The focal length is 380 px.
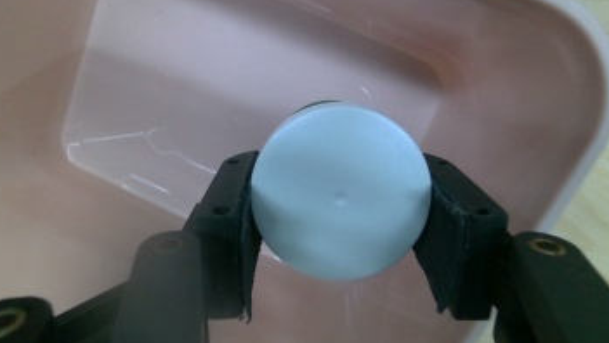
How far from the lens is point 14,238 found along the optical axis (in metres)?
0.172

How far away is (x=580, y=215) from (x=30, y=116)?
31.9 cm

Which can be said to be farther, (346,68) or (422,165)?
(346,68)

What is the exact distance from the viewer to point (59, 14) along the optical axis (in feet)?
0.659

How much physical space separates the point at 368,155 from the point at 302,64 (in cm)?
13.9

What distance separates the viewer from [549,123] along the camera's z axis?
0.103 m

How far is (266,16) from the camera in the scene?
20.7cm

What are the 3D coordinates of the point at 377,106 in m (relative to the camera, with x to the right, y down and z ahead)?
(0.041, -0.037, 0.212)

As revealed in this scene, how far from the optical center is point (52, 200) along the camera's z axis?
0.204 meters

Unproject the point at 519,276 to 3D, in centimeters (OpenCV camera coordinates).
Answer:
(3.7, 1.8, 6.6)

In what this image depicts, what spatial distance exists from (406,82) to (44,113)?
212 millimetres

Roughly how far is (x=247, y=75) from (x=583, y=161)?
0.561 feet

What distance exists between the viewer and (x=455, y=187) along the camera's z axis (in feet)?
0.275

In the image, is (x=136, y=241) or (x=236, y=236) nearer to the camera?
(x=236, y=236)

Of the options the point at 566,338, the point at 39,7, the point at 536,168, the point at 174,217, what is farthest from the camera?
the point at 174,217

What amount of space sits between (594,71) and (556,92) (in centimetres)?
1.8

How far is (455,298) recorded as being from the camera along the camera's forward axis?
3.06 inches

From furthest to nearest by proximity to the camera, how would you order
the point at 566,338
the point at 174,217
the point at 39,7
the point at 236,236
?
the point at 174,217 → the point at 39,7 → the point at 236,236 → the point at 566,338

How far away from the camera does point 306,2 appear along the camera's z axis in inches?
7.99

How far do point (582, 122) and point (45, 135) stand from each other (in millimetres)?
262

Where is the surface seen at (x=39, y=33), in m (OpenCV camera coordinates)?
(-0.141, -0.073, 0.195)

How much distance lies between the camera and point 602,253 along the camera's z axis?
0.725 ft
